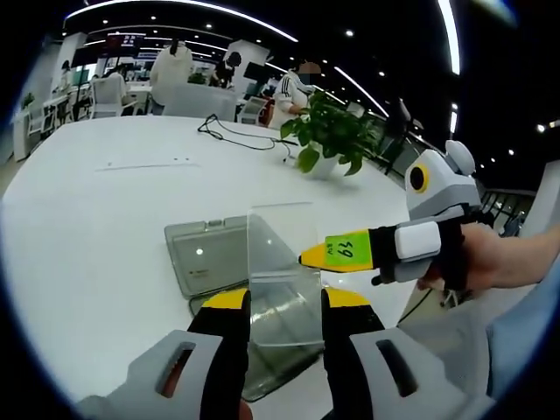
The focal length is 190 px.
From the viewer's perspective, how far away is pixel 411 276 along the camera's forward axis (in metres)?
0.10

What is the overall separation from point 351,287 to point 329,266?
0.23 meters

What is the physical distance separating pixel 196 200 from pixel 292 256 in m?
0.27

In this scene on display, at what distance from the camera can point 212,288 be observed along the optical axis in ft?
0.58

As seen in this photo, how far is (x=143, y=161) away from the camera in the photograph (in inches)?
14.15

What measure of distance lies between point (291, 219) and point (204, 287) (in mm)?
126

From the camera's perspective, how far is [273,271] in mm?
129

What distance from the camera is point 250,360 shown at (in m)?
0.15

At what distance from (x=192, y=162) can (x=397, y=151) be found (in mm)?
1928

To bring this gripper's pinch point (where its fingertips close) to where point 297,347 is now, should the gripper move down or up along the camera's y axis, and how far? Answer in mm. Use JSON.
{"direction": "down", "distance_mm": 110}

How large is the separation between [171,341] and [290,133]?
62.2 cm

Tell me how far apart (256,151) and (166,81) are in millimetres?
1721

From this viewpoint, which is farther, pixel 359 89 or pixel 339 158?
pixel 359 89

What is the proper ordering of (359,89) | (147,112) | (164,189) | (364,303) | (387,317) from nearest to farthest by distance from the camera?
(364,303), (387,317), (164,189), (147,112), (359,89)

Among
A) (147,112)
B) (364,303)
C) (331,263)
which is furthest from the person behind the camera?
(147,112)

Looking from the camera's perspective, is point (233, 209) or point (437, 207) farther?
point (233, 209)

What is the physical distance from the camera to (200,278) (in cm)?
18.5

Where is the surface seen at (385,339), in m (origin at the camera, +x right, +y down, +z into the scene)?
(0.039, 0.051, 0.050)

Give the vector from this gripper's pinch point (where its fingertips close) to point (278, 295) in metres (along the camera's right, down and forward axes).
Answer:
(-0.008, 0.003, 0.005)

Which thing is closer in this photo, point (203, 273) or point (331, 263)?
point (331, 263)

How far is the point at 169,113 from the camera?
77.7 centimetres

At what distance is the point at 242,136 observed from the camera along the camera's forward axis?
79.3 cm

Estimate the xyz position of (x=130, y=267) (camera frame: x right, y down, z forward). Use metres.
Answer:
(-0.201, 0.076, 0.170)

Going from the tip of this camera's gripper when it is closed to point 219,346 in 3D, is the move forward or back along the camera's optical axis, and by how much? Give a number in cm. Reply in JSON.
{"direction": "back", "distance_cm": 6.3}

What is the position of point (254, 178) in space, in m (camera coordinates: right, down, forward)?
(-0.083, -0.082, 0.494)

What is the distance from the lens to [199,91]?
0.83 metres

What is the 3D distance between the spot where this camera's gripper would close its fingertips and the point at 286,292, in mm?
7
